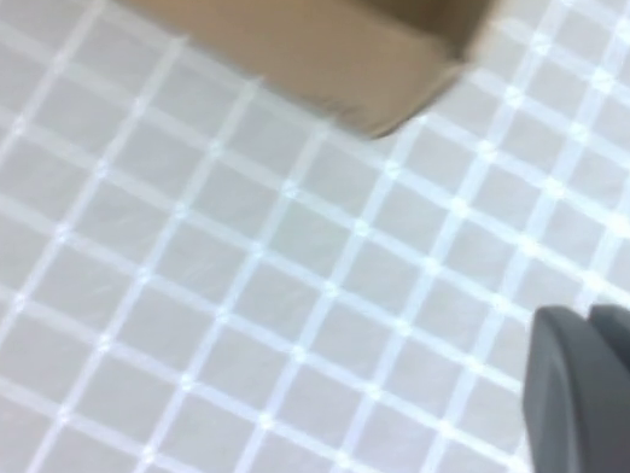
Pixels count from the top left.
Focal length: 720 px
Along the viewing direction, how far away is the spot at 128,15? -> ~40.7 centimetres
how far is it the spot at 138,193 to the spot at 237,184 -> ~5.5 centimetres
please estimate depth for the spot at 334,472 -> ~39.8 centimetres
How far does the camera sit from the spot at 162,216? -> ~39.6 centimetres
So is the spot at 237,184 further from the camera than 100 centimetres, would you say? Answer yes or no. -> no
Depth estimate for the spot at 138,193, please. -> ~39.5 centimetres
